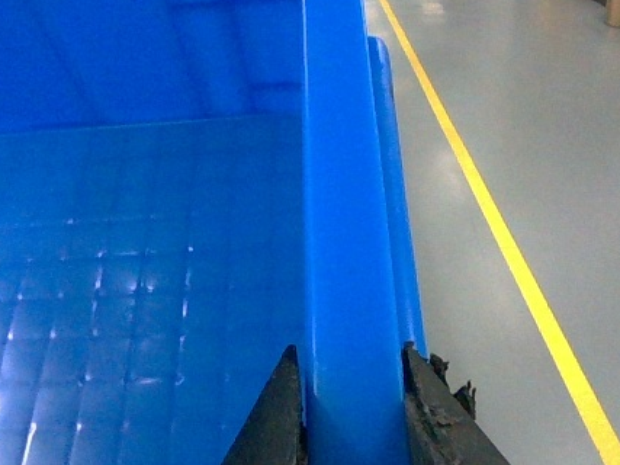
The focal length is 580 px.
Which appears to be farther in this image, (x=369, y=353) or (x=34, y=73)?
(x=34, y=73)

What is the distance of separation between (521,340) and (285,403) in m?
1.617

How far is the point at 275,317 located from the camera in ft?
0.859

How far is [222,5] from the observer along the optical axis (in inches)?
10.01

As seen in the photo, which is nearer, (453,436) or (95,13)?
(453,436)

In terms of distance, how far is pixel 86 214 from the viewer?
0.301m

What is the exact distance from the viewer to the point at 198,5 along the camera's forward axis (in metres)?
0.254

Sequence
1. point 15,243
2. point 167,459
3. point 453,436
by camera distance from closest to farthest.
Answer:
point 453,436
point 167,459
point 15,243

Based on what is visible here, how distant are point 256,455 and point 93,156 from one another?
280 mm

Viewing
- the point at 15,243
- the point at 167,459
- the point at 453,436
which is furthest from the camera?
the point at 15,243

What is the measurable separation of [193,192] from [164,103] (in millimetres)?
54

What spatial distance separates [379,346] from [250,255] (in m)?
0.192

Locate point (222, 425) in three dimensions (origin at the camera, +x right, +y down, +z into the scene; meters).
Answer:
(-0.035, 0.078, 0.238)

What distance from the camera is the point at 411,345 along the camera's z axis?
98 mm

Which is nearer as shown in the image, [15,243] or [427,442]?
[427,442]

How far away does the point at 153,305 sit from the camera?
27.2 cm

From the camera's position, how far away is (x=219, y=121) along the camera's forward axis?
12.68 inches

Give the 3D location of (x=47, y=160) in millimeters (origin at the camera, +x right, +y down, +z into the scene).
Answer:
(-146, -40, 320)

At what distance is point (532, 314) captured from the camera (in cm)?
164.2

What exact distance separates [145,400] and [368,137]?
7.08 inches

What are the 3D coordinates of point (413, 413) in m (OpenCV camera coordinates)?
(0.015, 0.027, 0.087)

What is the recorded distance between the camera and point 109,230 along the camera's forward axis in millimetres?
295

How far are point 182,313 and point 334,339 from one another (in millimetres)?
187
